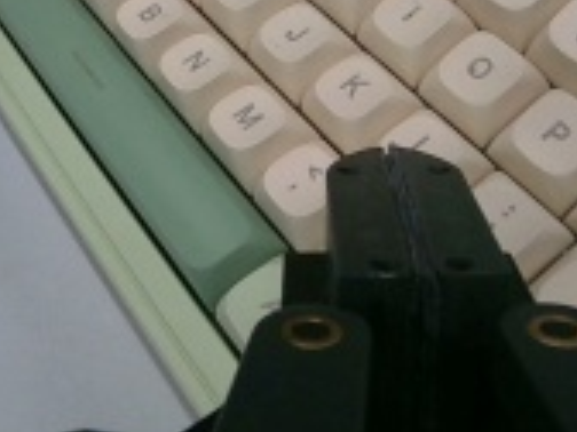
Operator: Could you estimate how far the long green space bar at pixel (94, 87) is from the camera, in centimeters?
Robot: 15.5 centimeters
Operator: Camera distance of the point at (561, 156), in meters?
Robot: 0.124 meters
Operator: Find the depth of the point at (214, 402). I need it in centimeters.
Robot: 12.4 centimeters
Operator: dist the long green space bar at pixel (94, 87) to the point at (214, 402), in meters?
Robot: 0.071 meters
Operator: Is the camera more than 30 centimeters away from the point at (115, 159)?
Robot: No
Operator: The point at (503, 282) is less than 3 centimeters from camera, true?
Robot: No
